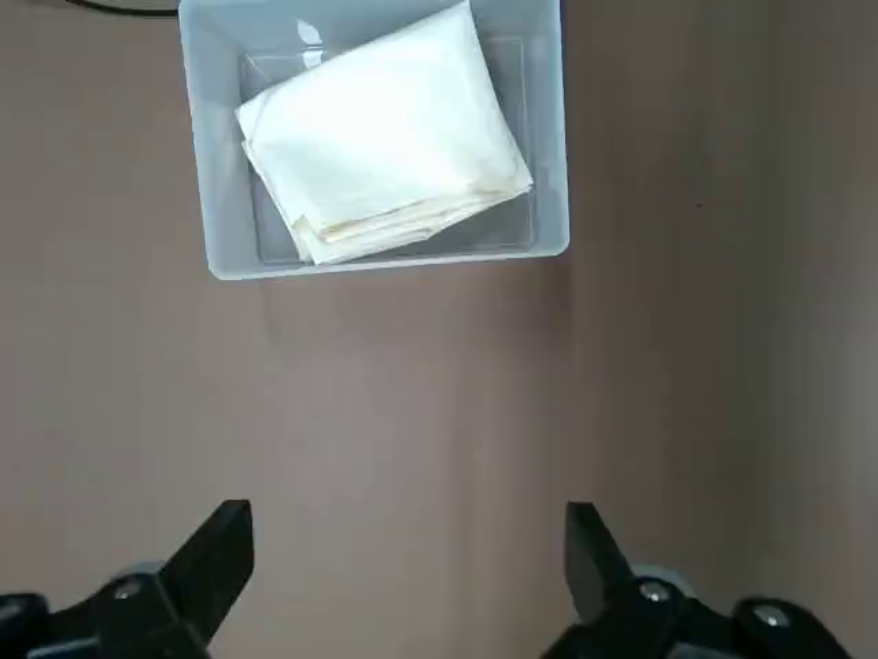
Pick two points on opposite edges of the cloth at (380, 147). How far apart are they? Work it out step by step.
True span: about 23.8 cm
Opposite edges: (272, 195), (496, 98)
Span in pixels = sqrt((496 - 272)^2 + (195 - 98)^2) = 244 px
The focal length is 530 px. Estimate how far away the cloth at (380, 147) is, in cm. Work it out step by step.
Depth = focal length * true span / span in pixels = 530 * 23.8 / 244 = 51.7 cm
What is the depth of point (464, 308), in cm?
58.1
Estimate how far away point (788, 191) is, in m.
0.557
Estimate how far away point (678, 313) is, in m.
0.572
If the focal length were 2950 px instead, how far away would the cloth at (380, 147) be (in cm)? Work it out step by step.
Depth = focal length * true span / span in pixels = 2950 * 23.8 / 244 = 287.7 cm
